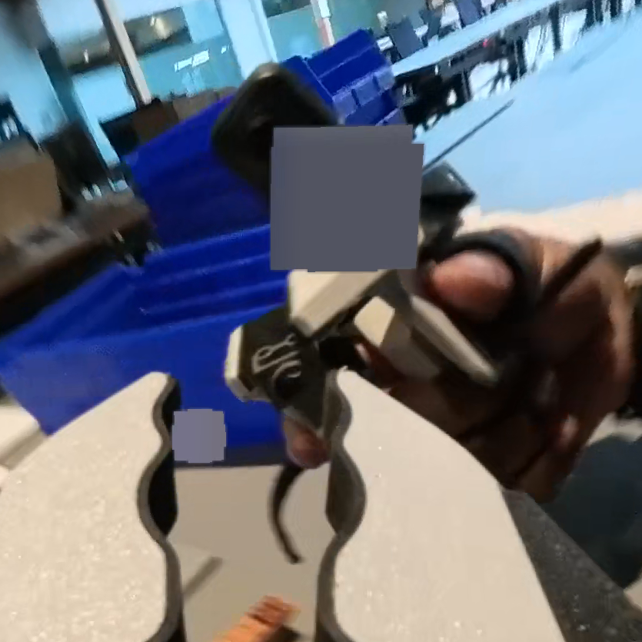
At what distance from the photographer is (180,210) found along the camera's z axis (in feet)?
2.697

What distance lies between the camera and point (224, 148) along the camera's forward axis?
0.274 meters

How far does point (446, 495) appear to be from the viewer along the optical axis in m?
0.091

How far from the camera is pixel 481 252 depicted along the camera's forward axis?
194mm

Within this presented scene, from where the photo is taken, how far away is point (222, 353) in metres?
0.391

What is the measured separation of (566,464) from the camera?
9.10 inches

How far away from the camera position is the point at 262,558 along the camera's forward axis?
31.6 centimetres
